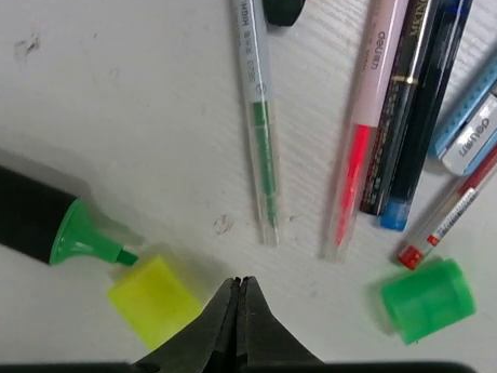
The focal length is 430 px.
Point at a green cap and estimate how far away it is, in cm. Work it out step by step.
Pixel: (431, 298)
Endpoints: (390, 317), (466, 281)
Apparent span = sqrt((466 - 390)^2 + (317 - 281)^2) = 84 px
True span ≈ 3.2 cm
Distance from the camera = focal length * true span / apparent span = 430 * 3.2 / 84 = 16.4 cm
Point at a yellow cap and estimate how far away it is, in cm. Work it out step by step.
Pixel: (158, 304)
Endpoints: (128, 322), (180, 280)
Apparent span = sqrt((180 - 128)^2 + (322 - 280)^2) = 67 px
True span ≈ 2.6 cm
Distance from the camera = focal length * true span / apparent span = 430 * 2.6 / 67 = 16.7 cm
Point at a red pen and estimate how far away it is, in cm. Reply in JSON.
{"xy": [335, 252], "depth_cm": 16.5}
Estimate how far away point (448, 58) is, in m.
0.14
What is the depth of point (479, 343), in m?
0.19
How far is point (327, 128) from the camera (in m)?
0.15
